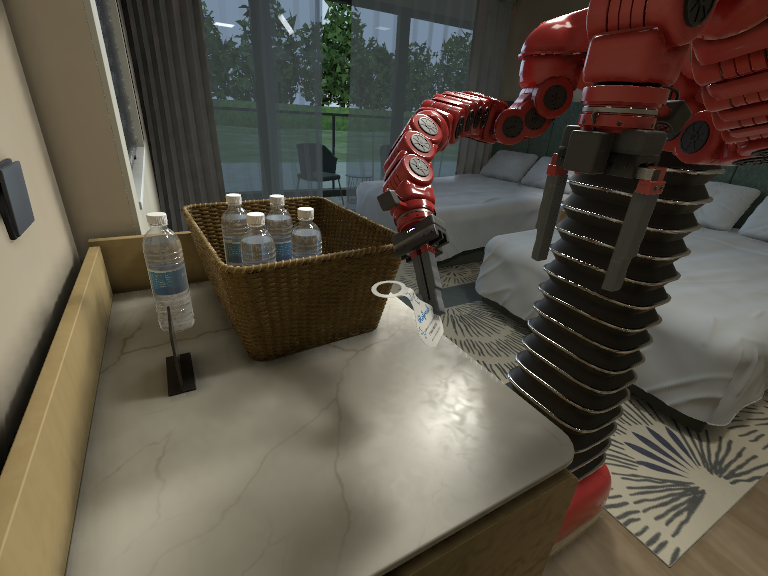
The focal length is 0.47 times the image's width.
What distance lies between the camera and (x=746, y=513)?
4.800ft

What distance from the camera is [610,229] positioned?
1.021 metres

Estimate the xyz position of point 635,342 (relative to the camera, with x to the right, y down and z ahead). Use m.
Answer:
(0.717, 0.155, 1.077)

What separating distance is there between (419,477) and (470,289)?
2.810 meters

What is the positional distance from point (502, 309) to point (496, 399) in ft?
7.405

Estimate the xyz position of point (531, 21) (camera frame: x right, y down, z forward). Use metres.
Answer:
(1.790, -3.234, 4.586)

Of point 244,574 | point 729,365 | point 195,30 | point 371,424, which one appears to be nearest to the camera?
point 244,574

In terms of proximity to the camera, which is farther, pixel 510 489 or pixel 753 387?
pixel 753 387

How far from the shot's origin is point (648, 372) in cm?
187.8

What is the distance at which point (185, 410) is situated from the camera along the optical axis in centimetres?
56.9

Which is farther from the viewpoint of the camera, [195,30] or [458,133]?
[195,30]

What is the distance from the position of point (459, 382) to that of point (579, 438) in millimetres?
766

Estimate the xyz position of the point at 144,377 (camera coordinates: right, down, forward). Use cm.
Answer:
(-40.0, 14.9, 63.1)

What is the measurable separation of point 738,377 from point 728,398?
10.7 centimetres

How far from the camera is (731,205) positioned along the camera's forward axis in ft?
9.889

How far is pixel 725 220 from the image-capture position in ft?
9.842

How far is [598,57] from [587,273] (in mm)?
880

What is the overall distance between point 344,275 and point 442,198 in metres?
3.281

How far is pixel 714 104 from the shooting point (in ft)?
1.516

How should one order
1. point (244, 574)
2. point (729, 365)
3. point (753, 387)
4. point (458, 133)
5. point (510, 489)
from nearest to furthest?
point (244, 574) < point (510, 489) < point (458, 133) < point (729, 365) < point (753, 387)

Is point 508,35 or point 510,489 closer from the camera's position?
point 510,489

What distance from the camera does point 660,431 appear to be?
182.6cm

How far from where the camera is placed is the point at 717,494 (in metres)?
1.526
